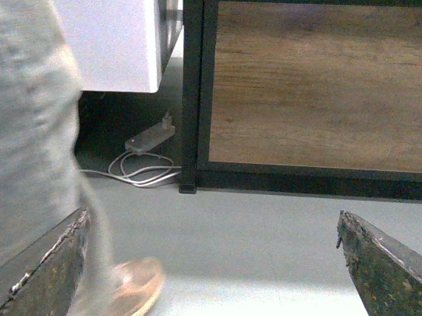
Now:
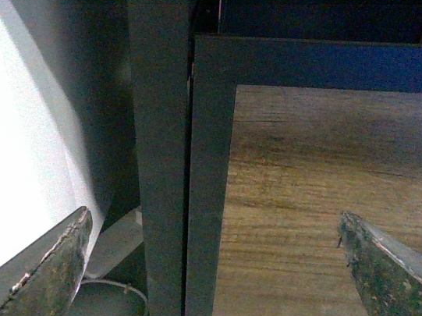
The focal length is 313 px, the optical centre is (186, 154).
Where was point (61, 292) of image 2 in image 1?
on the gripper
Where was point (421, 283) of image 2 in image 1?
on the gripper
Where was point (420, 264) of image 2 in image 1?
on the gripper
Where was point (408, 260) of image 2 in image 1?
on the gripper
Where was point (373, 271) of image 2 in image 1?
on the gripper
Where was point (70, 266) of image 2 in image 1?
on the gripper
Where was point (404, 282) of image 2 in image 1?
on the gripper
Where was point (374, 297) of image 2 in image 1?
on the gripper
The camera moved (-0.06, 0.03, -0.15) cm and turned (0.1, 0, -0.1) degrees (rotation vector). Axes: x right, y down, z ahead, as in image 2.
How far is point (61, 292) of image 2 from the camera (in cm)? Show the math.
In image 1: it moves with the camera, so can't triangulate
Depth ≈ 8.1 cm
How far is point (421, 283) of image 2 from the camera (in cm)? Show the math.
In image 1: it moves with the camera, so can't triangulate
Depth ≈ 6.8 cm
